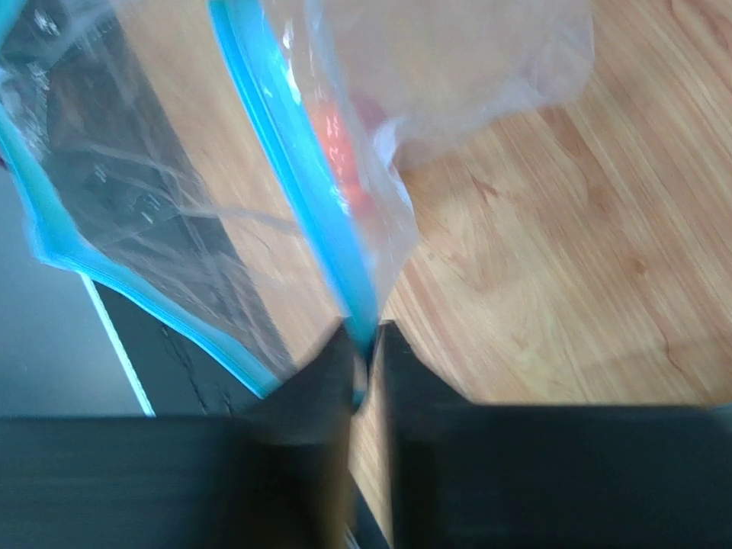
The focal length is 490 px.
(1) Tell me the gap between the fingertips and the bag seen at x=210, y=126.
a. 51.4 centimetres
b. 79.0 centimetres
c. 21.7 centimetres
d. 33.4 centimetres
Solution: d
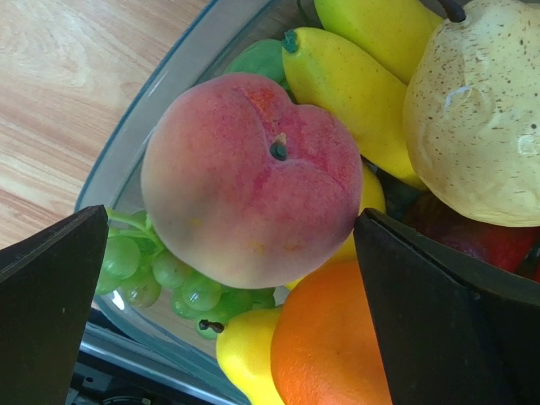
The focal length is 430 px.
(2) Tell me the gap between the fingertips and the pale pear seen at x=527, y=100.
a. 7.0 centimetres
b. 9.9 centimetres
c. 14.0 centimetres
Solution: b
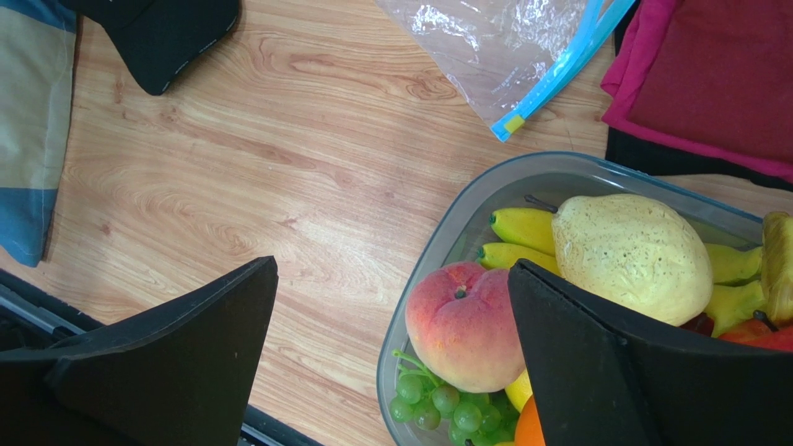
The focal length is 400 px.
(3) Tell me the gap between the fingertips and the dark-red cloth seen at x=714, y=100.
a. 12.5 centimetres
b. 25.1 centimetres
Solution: b
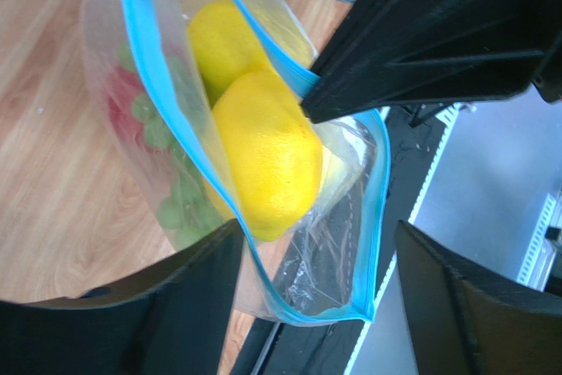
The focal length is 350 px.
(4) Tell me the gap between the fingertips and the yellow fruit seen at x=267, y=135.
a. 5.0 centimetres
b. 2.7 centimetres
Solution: a
